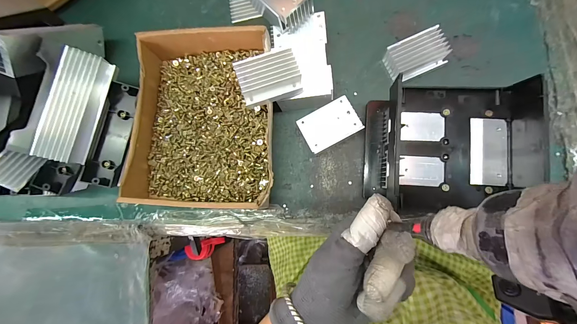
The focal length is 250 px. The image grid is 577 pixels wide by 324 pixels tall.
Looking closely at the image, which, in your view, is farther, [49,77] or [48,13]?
[48,13]

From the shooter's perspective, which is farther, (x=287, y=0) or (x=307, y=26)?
(x=307, y=26)

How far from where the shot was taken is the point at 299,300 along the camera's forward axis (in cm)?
19.7

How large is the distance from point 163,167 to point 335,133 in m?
0.230

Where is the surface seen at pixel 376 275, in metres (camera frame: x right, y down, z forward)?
(0.060, 0.077, 0.170)

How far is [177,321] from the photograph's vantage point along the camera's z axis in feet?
2.181

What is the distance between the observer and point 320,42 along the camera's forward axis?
302 millimetres

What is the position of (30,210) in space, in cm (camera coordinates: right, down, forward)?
(-37.3, 7.0, 36.0)

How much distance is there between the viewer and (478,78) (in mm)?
307

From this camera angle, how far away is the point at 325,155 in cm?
32.0

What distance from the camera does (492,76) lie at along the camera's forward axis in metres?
0.304

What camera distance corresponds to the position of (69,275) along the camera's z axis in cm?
34.8

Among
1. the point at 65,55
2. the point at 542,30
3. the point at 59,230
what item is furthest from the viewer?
the point at 59,230

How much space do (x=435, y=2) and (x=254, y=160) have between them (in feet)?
1.036

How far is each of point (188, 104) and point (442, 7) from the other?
35.8 cm

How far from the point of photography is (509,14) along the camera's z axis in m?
0.312

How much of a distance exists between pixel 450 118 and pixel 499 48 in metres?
0.139

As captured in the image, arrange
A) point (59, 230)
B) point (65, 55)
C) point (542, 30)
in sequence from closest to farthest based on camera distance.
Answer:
point (65, 55) < point (542, 30) < point (59, 230)

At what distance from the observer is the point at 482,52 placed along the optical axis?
312 mm

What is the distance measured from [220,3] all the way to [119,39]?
0.156m

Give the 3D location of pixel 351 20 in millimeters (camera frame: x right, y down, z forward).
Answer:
(85, -191, 336)

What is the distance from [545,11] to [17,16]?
62.3cm

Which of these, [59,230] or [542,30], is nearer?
[542,30]
